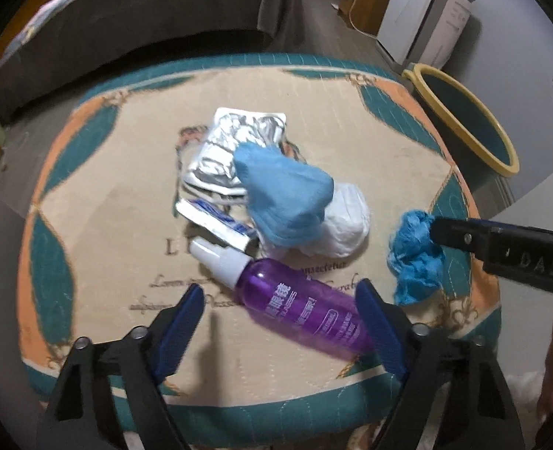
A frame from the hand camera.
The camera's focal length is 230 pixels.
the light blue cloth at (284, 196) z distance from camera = 12 centimeters
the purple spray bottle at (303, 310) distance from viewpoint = 11 centimeters
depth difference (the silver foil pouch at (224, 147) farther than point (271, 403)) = 7 centimeters
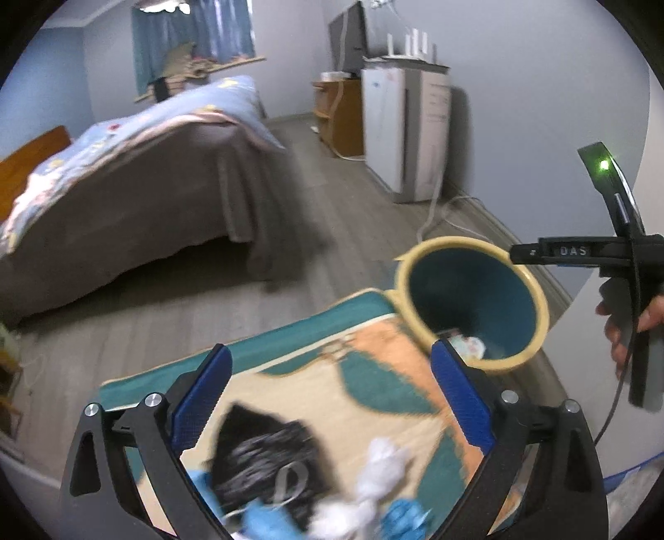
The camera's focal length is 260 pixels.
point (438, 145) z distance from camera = 87 centimeters
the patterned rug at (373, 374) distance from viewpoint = 29 centimeters
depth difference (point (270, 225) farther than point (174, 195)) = 19 centimeters
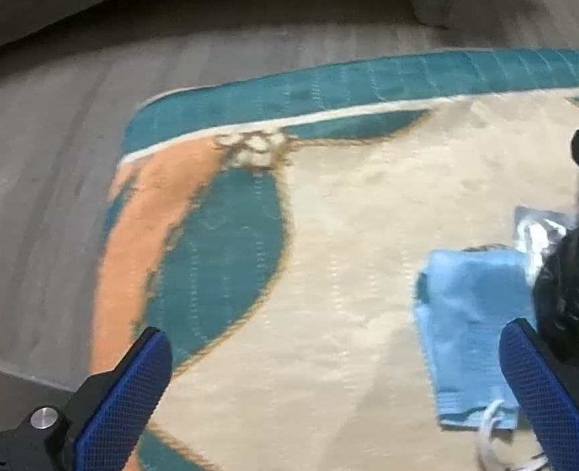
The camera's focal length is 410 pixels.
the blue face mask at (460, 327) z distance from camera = 17 centimeters
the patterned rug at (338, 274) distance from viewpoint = 21 centimeters
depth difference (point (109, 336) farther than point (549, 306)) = 6 centimeters
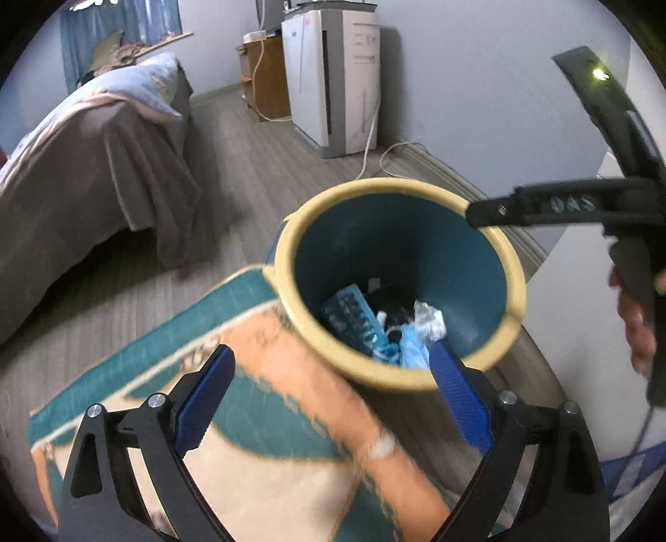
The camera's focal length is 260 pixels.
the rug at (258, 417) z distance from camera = 18 centimeters
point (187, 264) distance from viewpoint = 60 centimeters
